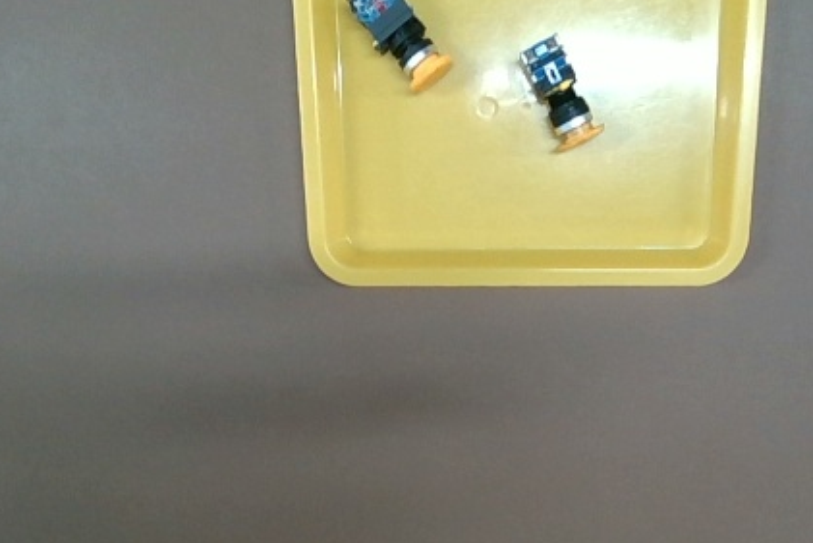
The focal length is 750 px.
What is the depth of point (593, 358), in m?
0.609
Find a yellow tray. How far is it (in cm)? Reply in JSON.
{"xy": [443, 203], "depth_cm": 58.6}
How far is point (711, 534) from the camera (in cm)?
64.2
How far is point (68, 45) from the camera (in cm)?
56.9
